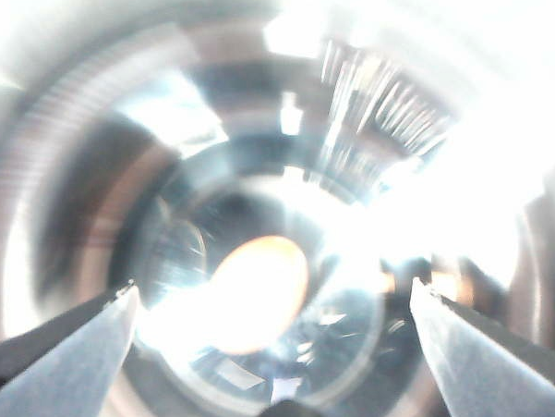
Depth to the point at (30, 312), please. Use centimeters. A rough figure will do. Write numbers in words.
Eighteen centimetres.

Let me know the depth of the point at (433, 13). Use centimeters. A rough figure will do. Write numbers in words.
Twenty-three centimetres.

What is the true 3D distance from the small smooth reddish-brown oval egg at (259, 291) to the point at (257, 116)? Use centimeters. A rough figure will do. Write numbers in words.
Eleven centimetres.

Depth estimate for the point at (149, 18), please. Use centimeters. A rough figure will do. Write numbers in words.
Twenty centimetres.

